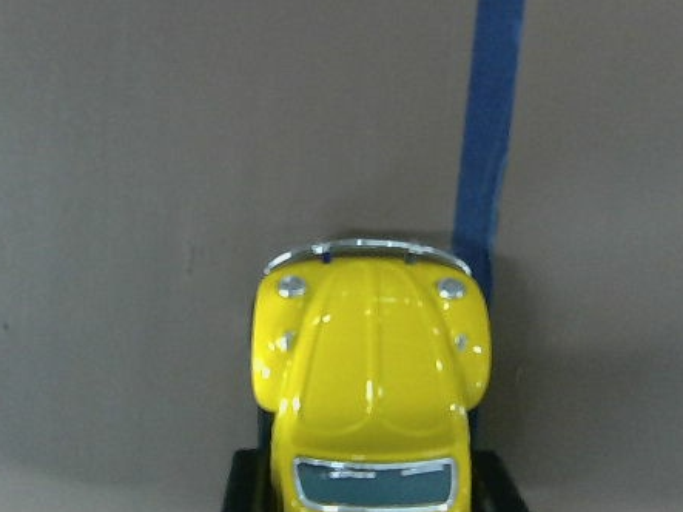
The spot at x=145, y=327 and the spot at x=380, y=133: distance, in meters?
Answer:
approx. 0.068 m
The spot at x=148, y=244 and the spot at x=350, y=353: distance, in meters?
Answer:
approx. 0.054 m
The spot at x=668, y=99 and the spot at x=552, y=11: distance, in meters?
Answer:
approx. 0.032 m
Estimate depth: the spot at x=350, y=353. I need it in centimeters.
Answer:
approx. 13.5 cm
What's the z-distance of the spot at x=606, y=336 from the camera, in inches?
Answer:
approx. 6.5 in
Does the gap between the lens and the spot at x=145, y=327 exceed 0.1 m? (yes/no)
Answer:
yes
